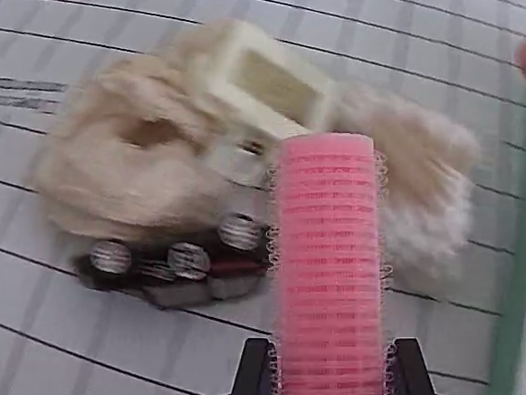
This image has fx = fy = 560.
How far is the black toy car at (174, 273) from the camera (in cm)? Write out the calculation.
Real size ≈ 2.3 cm
Endpoints: (168, 237), (181, 306)
Size in the image = √((181 - 168)² + (306 - 237)²) = 70 px
Depth = focal length · real size / size in the image = 560 · 2.3 / 70 = 18.4 cm
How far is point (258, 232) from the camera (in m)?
0.184
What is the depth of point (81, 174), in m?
0.185
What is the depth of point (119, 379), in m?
0.185
